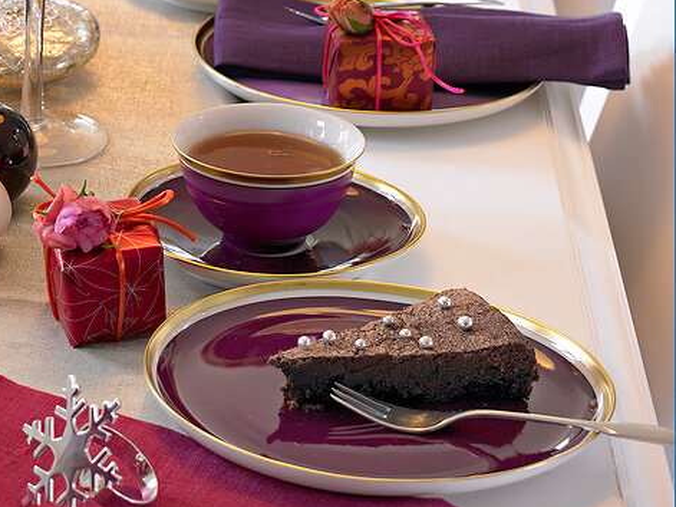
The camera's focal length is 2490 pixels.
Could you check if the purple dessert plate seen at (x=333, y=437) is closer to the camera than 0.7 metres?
No.
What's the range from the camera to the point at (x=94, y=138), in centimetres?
136.3 centimetres.
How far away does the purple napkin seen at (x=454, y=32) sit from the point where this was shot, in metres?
1.413 metres.
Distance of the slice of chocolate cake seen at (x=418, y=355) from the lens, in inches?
42.8 inches.
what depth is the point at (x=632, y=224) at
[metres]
1.619 metres.
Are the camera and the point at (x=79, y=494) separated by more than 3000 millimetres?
No.
